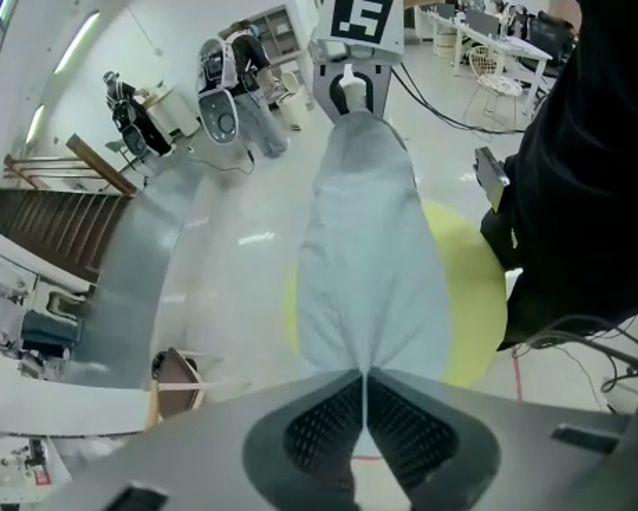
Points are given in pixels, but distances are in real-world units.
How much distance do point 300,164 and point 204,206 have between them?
3.375 feet

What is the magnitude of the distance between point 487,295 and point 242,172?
2503 millimetres

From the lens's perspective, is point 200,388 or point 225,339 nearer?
point 200,388

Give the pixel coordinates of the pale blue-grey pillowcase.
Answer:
(366, 264)

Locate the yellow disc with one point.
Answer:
(463,292)

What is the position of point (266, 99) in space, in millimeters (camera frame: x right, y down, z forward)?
(-826, -2244, 2710)

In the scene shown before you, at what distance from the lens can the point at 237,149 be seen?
96.28 inches

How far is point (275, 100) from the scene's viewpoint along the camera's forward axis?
270.2cm

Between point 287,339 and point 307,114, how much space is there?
8.001 feet

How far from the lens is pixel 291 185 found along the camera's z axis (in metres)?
1.934

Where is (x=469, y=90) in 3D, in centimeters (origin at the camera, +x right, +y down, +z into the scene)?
(180.8, -219.6, 188.6)

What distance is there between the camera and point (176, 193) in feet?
7.095

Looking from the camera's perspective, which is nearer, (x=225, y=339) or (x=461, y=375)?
(x=461, y=375)

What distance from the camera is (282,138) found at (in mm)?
2162

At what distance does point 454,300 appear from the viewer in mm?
440

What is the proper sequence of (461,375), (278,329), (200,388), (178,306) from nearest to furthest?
(461,375)
(200,388)
(278,329)
(178,306)

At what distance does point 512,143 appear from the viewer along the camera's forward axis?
1.403 metres

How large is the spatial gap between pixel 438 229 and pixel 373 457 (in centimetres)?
122.2

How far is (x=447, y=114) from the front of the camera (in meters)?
1.782
